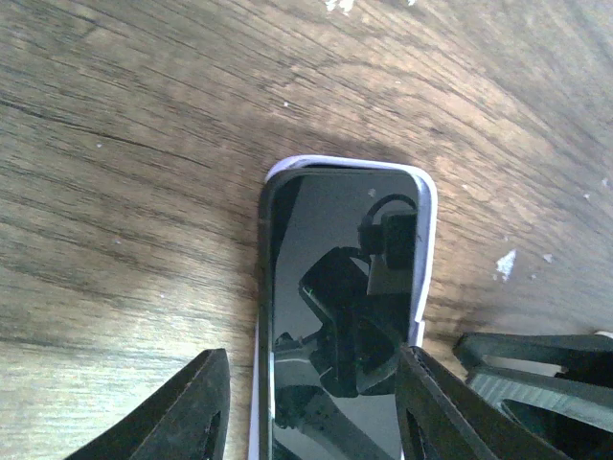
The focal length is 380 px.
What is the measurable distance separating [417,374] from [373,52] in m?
0.12

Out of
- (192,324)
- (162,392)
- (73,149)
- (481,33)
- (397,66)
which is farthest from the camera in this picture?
(481,33)

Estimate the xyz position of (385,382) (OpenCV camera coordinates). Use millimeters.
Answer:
(32, 64, 159)

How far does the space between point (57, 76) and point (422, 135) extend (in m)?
0.14

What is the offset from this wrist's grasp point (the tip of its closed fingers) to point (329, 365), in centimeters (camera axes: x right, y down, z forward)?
(0.7, 1.7, 5.2)

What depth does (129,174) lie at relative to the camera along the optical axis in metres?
0.11

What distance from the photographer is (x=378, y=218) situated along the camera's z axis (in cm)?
14.8

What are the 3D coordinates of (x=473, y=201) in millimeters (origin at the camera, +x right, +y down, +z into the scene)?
(83, -16, 189)

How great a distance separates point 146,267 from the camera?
0.12m

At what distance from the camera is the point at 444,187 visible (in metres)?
0.18

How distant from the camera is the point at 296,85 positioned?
0.13 m

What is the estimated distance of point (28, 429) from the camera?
10.8 centimetres

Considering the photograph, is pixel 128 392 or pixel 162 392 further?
pixel 128 392

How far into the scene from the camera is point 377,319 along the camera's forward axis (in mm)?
154

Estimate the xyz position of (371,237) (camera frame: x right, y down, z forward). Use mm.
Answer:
(24, 2, 148)

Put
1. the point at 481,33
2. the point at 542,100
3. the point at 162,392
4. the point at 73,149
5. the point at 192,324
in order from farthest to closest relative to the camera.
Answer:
the point at 542,100, the point at 481,33, the point at 192,324, the point at 73,149, the point at 162,392

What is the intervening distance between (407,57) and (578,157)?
152mm

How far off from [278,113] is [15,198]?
0.08m

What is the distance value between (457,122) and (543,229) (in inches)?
3.96

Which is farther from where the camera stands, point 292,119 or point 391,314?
point 391,314

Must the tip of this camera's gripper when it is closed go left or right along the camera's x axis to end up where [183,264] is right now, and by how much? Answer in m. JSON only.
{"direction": "left", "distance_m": 0.042}

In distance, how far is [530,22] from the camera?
19.1 centimetres

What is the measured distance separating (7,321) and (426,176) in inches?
6.24

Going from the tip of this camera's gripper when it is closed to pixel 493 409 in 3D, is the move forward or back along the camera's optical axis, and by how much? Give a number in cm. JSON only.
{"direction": "back", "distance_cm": 3.4}

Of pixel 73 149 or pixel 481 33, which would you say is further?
pixel 481 33

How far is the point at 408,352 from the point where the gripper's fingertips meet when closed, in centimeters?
2.5

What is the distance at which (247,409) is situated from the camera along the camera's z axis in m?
0.14
